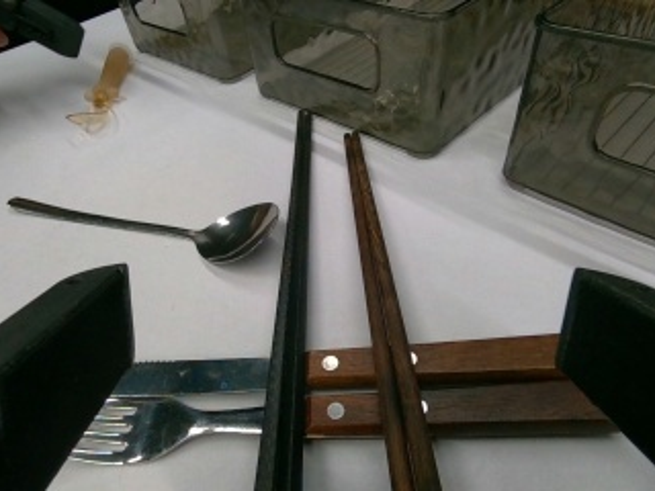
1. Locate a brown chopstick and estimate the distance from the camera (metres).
column 367, row 246, 0.196 m
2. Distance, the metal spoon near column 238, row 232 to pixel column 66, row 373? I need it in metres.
About 0.144 m.
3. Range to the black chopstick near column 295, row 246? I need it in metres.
About 0.206 m.
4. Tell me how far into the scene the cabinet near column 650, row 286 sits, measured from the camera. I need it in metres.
No cabinet in view.
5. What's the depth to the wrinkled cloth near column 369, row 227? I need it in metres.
Wrinkled cloth not visible.
